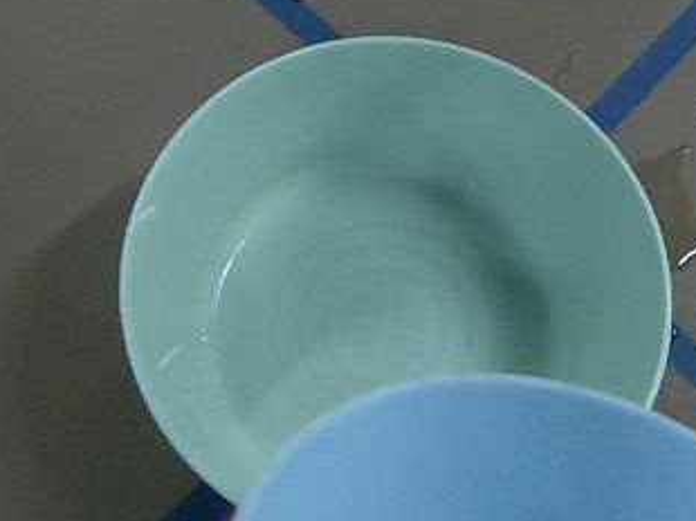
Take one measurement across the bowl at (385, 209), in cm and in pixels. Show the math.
Actual span ~ 11.9 cm
Opposite edges: (122, 309), (637, 187)
Span in the image = sqrt((637 - 122)**2 + (309 - 187)**2) = 529 px
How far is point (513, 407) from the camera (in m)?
0.154
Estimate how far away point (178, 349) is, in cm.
24.0
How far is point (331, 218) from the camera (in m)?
0.274
